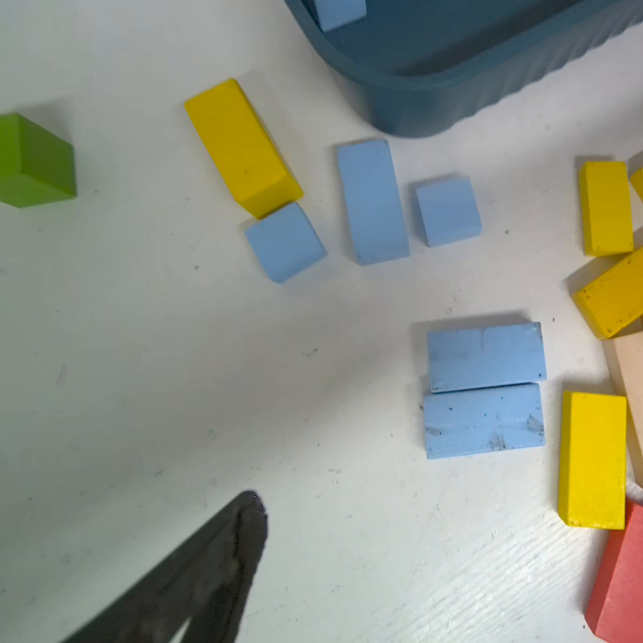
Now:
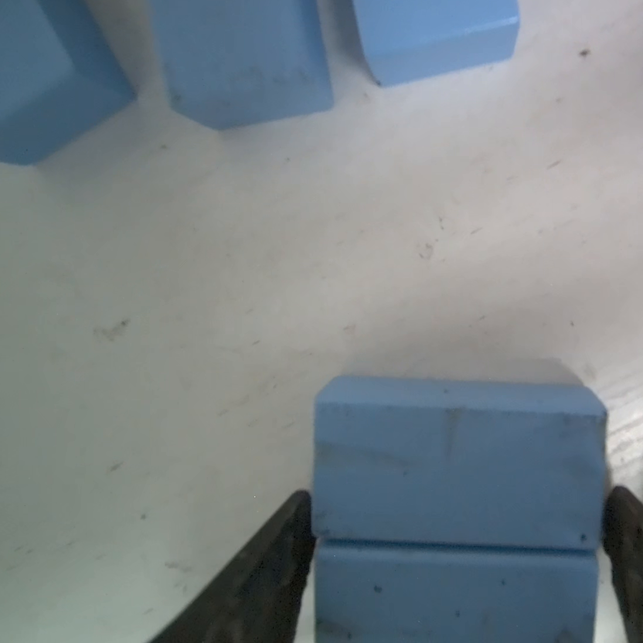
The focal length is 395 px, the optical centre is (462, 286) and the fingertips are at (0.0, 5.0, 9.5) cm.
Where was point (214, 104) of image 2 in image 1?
[370, 257]
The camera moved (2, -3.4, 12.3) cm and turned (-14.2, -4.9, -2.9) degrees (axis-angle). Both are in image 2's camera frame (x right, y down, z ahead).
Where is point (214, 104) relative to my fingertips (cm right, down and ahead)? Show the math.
Same point in image 1: (370, 257)
Lens distortion: small
With the camera's turn undone = (370, 257) rotated by (14.2, 4.9, 2.9) degrees = (406, 152)
Disparity in x = 406 − 214 = 192 px
Pixels from centre = 406 − 462 = -56 px
Depth = (focal length × move right − pixels from centre × move ahead) ÷ disparity = (395 × 2 − (-56) × 12.3) ÷ 192 = (790 − (-688.8)) ÷ 192 = 1478.8 ÷ 192 = 7.7 cm
Right of the camera ≈ -4.8 cm
Down from the camera ≈ -3.3 cm
Offset = (right, down, depth) − fingertips = (-4.8, -3.3, 7.7) − (0.0, 5.0, 9.5) = (-4.8, -8.3, -1.8) cm
Would the fingertips close on that exact spot? no
